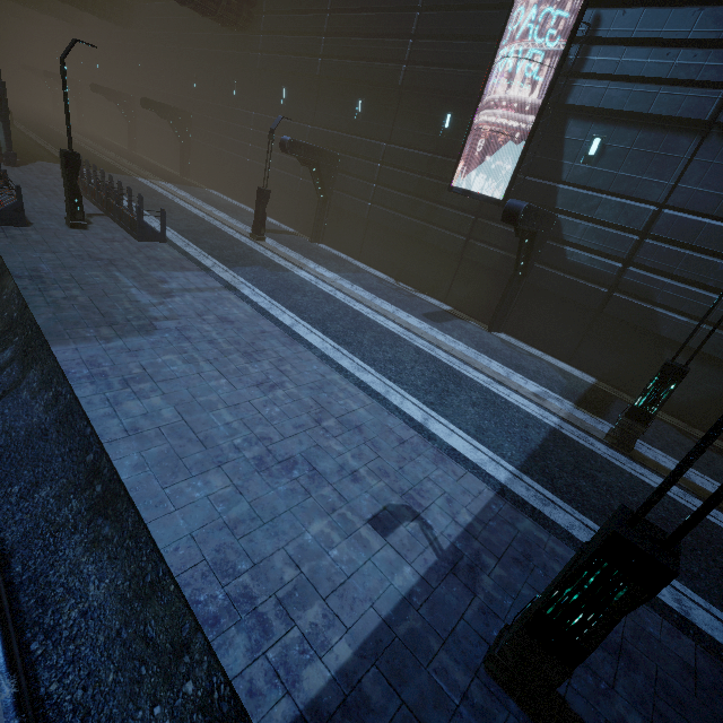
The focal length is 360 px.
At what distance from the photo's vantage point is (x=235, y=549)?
14.9 feet

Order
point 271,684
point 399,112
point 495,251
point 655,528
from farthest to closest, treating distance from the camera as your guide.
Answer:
point 399,112 > point 495,251 > point 271,684 > point 655,528

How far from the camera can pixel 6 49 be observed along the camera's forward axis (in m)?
52.5

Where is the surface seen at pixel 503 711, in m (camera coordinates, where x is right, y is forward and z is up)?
(1.50, 3.81, -3.69)

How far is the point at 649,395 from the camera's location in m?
9.01

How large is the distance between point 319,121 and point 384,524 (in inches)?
885

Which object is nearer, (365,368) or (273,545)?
(273,545)

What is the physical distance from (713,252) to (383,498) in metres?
12.9

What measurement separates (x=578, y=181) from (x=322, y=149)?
12362 mm

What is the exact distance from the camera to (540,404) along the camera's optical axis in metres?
10.5

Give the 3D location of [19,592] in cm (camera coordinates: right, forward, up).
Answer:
(-421, 445, -284)

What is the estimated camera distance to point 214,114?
27203mm

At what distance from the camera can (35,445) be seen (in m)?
5.96

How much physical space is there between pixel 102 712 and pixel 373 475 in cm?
419

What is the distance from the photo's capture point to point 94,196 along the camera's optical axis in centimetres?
1620

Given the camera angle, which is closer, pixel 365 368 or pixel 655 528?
pixel 655 528

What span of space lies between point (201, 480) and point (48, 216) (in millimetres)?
14334

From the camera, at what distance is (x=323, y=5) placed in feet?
61.8

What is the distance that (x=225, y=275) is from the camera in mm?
13000

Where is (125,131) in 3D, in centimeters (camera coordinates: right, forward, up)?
(-2551, 3916, 2490)

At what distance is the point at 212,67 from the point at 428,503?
3380cm

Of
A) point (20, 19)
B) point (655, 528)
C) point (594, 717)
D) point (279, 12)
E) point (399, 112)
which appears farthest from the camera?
point (20, 19)

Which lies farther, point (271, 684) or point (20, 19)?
point (20, 19)
